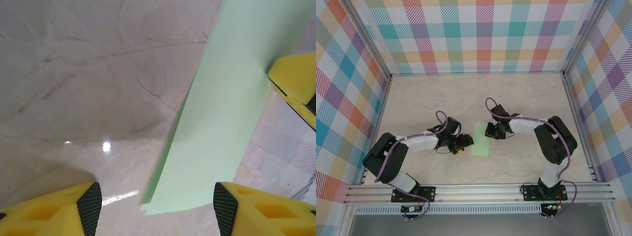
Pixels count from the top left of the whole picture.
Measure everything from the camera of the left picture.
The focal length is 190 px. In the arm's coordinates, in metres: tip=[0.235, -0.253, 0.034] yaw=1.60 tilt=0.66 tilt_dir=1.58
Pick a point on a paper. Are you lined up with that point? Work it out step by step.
Paper: at (222, 122)
Spot straight below the gripper: (135, 170)
Offset right in the image ≈ 0.073 m
Offset up in the image ≈ 0.007 m
Image right, in the arm's axes = (cos(yaw), sin(yaw)) = (cos(1.60), sin(1.60)) = (-0.029, 1.000)
Image up, in the arm's axes = (-sin(yaw), cos(yaw)) = (-1.000, -0.029)
Move = offset right * image right + offset up * image up = 0.073 * (-0.029, 1.000) + 0.007 * (-1.000, -0.029) = (-0.009, 0.073) m
New position = tip + move = (0.235, -0.253) + (-0.009, 0.073) = (0.226, -0.180) m
Distance to move = sqrt((-0.009)^2 + 0.073^2) = 0.074 m
Lined up (within 0.02 m)? 0.074 >= 0.02, so no
